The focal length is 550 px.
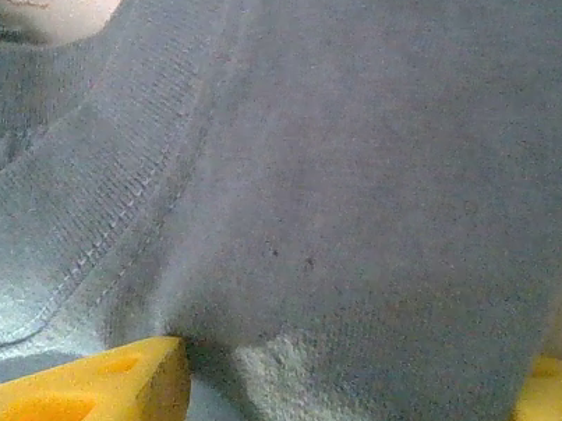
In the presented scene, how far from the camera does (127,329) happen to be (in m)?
0.108

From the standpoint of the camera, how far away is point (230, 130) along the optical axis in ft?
0.316

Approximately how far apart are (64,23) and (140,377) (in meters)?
0.113

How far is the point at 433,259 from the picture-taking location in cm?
7.5

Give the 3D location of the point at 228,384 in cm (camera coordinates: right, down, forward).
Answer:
(-0.8, 2.7, 8.9)

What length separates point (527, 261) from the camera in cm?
7.1

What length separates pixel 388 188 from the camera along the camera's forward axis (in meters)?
0.078

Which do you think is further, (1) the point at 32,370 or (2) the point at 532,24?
(1) the point at 32,370

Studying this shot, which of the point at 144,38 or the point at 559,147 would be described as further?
the point at 144,38

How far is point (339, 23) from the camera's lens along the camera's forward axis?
0.274 ft

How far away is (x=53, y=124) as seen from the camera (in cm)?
12.3

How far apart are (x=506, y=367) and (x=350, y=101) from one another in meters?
0.044

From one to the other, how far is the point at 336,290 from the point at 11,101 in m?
0.094

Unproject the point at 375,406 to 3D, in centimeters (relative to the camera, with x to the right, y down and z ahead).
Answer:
(1.3, 2.7, 7.6)

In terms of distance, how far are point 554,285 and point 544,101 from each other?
0.024m

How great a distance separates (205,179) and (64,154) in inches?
1.40

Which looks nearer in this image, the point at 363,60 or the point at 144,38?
the point at 363,60

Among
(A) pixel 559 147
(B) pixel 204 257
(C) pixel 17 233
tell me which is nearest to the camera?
(A) pixel 559 147

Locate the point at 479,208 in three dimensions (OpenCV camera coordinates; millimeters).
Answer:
(27, 0, 73)

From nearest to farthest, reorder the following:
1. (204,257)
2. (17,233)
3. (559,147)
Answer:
(559,147) < (204,257) < (17,233)

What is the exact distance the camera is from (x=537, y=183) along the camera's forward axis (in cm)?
7.0

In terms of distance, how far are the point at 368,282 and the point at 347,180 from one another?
1.5 centimetres

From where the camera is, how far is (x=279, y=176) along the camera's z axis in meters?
0.089
